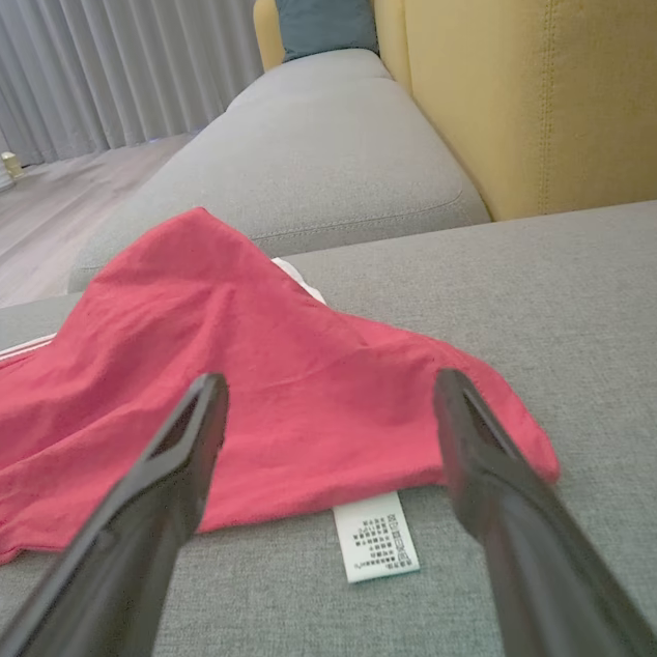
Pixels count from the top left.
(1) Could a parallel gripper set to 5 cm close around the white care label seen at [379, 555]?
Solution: Yes.
